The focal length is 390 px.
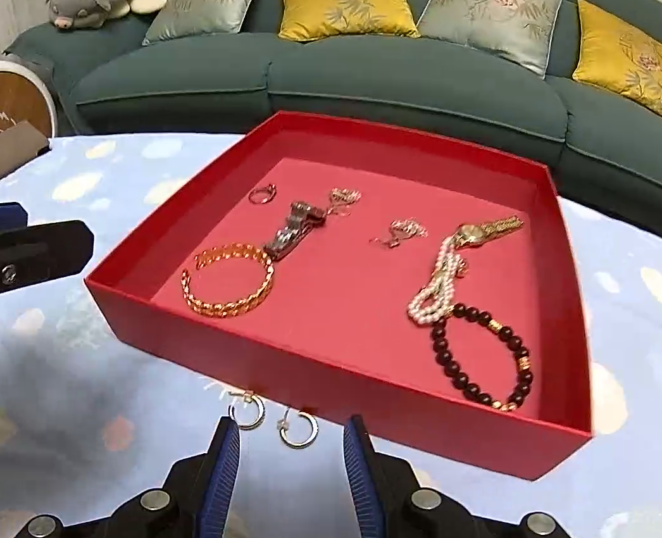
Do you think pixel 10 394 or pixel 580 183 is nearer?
pixel 10 394

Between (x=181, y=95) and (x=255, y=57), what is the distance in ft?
0.705

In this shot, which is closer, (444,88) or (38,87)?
(444,88)

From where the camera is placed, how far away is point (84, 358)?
18.9 cm

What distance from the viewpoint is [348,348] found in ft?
0.660

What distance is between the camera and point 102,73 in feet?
3.202

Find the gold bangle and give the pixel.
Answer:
(230, 281)

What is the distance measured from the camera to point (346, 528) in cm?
13.2

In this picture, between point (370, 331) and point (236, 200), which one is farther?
point (236, 200)

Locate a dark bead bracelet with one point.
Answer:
(486, 357)

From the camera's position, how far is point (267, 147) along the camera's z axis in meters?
0.328

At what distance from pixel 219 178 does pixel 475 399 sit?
0.722 feet

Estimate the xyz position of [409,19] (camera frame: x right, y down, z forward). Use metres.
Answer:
(0.262, -0.786, 1.022)

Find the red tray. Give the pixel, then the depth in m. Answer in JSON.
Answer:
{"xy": [226, 350], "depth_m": 0.159}

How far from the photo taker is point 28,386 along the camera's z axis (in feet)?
0.561

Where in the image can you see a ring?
(262,193)

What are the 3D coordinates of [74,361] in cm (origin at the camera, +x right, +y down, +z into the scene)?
(-14.9, 5.0, 18.7)

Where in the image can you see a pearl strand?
[435, 287]

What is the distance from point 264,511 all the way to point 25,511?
123mm

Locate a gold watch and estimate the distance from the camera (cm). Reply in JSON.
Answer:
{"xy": [480, 231], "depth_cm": 27.4}

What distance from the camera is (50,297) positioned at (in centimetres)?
22.7

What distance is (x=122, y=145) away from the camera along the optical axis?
422mm

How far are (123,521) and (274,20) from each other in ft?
4.714
